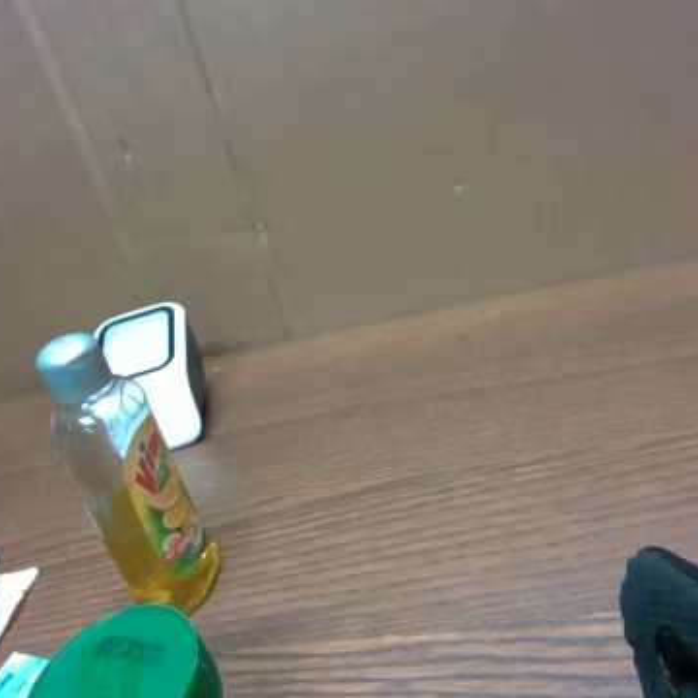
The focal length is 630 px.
### If someone looks at a mirrored copy of this photo, which side, left or right, should they search for the green-lidded jar?
right

### Compared with the green-lidded jar, does the bottle near (x=117, y=458) have more room between it and the photo's bottom edge?
yes

### If fog creeps into the image from the bottom edge, which of the bottle near (x=117, y=458) or the green-lidded jar is swallowed first?
the green-lidded jar

### From the viewpoint of someone looking back toward the camera, is the green-lidded jar on their left or right?
right

### Would shoving the bottle near (x=117, y=458) rightward bring it closer to the middle of the picture?
yes

